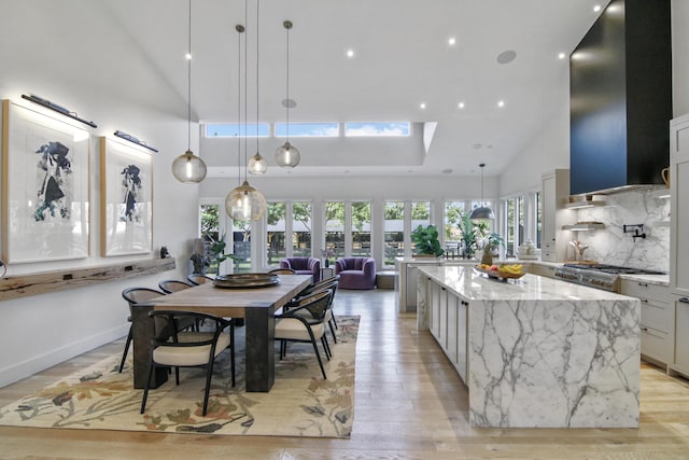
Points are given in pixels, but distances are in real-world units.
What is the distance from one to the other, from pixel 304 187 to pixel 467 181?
4.30 metres

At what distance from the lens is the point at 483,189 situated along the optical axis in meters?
9.09

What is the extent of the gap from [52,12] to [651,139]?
21.2 ft

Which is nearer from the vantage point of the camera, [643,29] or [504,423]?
[504,423]

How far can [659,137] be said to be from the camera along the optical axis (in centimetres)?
383

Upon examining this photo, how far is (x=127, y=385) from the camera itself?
3.09 meters

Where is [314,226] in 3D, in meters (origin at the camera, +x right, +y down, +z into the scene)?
(-0.80, -0.09, 9.44)

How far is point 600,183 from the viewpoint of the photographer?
174 inches

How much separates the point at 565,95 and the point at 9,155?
727 centimetres

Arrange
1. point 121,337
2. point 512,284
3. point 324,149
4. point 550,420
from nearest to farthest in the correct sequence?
point 550,420
point 512,284
point 121,337
point 324,149

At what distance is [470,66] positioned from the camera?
515 cm

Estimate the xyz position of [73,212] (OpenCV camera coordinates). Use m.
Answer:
(-2.95, -0.19, 3.82)

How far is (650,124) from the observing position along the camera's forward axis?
3.82m

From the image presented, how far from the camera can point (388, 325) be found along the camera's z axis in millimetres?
5051

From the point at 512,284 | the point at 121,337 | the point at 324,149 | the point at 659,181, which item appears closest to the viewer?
the point at 512,284

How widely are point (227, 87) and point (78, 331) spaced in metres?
4.10

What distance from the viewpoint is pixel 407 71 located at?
532cm

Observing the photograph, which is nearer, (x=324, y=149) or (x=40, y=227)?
(x=40, y=227)

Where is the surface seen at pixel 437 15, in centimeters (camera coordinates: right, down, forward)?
(116, -268, 438)

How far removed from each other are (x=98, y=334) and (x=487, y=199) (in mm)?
8503

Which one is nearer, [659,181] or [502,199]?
[659,181]

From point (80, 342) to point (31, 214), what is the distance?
151cm

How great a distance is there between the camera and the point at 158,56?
199 inches
